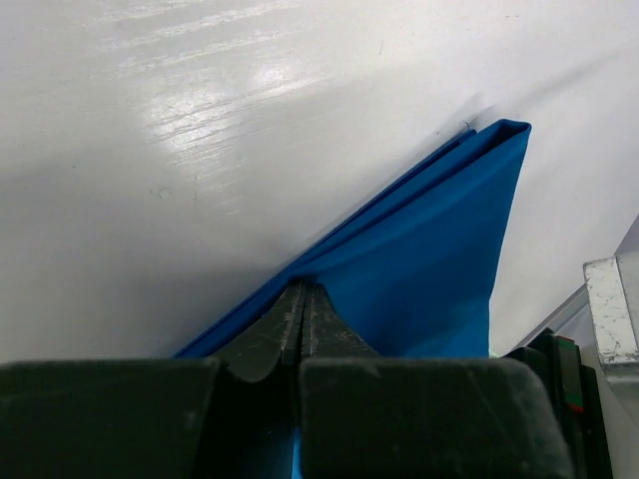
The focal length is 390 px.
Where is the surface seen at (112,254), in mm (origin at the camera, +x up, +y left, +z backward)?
(-3, 54, -100)

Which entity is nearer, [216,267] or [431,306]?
[216,267]

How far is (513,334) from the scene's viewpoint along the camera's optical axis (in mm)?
448

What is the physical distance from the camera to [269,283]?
0.141 metres

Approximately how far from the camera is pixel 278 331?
9.2 centimetres

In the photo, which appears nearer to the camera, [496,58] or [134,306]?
[134,306]

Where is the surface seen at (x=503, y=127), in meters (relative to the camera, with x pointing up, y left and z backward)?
(0.051, -0.078, -0.168)

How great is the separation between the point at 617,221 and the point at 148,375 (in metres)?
0.585

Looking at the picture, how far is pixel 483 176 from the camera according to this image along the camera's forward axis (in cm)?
17.0

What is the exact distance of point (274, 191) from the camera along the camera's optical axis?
0.122 metres

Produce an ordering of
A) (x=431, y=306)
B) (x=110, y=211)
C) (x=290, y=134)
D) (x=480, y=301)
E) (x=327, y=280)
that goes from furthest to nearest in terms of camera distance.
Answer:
1. (x=480, y=301)
2. (x=431, y=306)
3. (x=327, y=280)
4. (x=290, y=134)
5. (x=110, y=211)

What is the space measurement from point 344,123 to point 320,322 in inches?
2.55

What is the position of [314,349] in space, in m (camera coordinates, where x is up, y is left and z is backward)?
(-0.021, 0.002, -0.080)

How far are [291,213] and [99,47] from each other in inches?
2.77

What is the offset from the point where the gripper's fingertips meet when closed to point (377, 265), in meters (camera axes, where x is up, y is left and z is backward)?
(0.007, -0.029, -0.015)

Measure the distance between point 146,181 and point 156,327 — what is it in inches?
1.96

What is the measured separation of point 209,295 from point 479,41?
134 millimetres

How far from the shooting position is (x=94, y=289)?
102 mm

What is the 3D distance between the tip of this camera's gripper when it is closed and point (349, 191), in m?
0.040

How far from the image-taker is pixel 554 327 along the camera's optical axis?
0.587m

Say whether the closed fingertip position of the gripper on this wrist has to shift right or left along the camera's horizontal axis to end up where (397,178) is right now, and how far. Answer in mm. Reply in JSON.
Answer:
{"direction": "right", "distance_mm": 36}

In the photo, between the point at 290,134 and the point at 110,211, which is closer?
the point at 110,211

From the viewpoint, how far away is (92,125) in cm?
8.2

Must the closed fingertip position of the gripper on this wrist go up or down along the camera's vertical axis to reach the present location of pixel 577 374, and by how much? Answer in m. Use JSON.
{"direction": "down", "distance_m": 0.034}

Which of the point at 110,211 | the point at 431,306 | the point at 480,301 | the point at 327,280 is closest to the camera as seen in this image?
the point at 110,211

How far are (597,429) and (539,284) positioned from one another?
28.7 cm

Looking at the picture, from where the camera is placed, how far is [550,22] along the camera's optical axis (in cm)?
16.6
